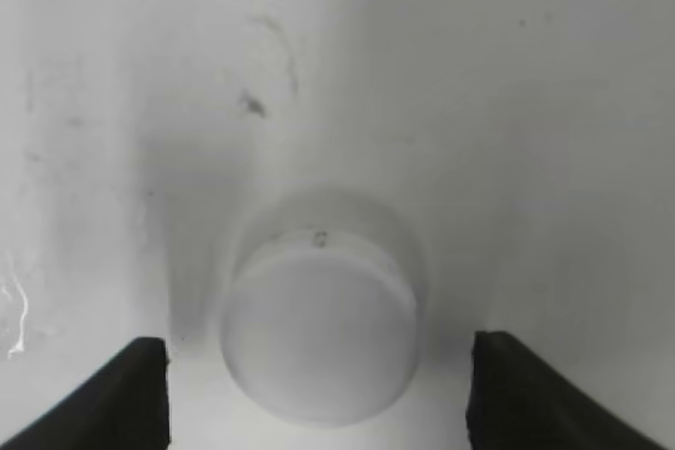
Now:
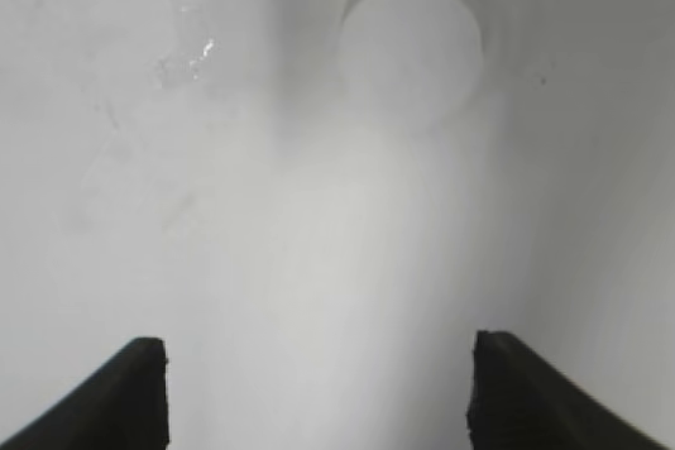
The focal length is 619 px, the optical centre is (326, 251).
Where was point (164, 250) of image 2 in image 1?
out of view
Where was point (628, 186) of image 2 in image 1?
out of view
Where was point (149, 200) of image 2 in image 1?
out of view
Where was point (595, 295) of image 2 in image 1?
out of view
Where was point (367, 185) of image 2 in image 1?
out of view
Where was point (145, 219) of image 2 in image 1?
out of view
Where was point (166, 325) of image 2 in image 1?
out of view
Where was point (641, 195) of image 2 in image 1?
out of view
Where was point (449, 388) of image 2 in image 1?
out of view
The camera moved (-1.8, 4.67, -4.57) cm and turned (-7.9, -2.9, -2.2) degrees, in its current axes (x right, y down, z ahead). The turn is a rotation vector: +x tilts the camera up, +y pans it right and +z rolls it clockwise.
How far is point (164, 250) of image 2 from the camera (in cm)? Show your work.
Same point in image 1: out of view, so can't triangulate
Depth ~ 21.0 cm
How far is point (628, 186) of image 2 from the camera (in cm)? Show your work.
Same point in image 1: out of view, so can't triangulate
Depth ~ 17.3 cm
